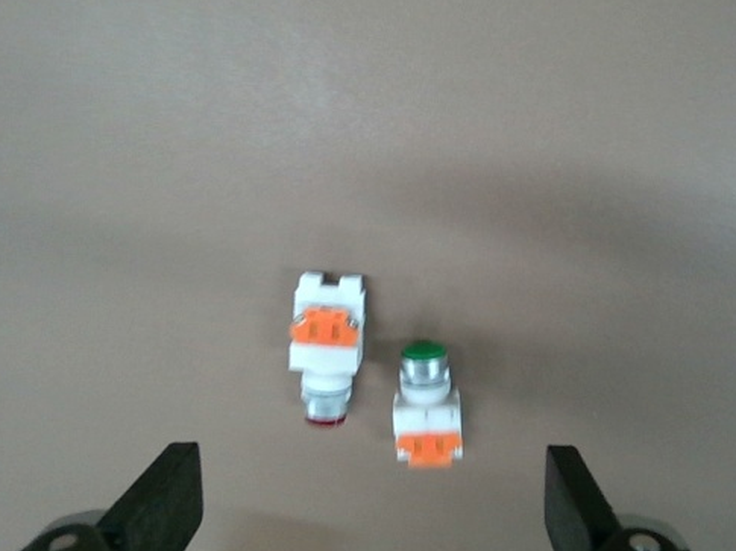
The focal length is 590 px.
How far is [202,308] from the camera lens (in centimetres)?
34.8

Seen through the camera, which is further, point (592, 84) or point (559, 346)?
point (559, 346)

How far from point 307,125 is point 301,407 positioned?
0.164m

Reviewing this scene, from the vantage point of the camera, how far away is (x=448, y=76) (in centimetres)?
30.4

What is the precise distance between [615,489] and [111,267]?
1.061 ft

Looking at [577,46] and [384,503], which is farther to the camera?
[384,503]

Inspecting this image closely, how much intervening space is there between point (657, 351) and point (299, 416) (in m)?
0.211

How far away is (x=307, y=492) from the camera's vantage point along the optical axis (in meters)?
0.367

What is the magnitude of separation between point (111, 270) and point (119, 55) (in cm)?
11.9

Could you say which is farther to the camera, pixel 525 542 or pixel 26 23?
pixel 525 542

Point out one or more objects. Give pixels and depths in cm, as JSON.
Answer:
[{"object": "green cap", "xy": [428, 410], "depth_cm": 31.9}]

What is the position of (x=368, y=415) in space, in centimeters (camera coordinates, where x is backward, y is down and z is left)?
(-35.2, 8.2, -0.1)

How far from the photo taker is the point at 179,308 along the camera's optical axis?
349mm

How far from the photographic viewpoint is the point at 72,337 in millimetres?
360

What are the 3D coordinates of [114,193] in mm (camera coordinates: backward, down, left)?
(-337, -46, 141)

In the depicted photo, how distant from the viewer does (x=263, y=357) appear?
1.151 ft

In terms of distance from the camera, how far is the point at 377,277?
33.3 cm

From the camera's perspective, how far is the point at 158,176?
0.333 metres
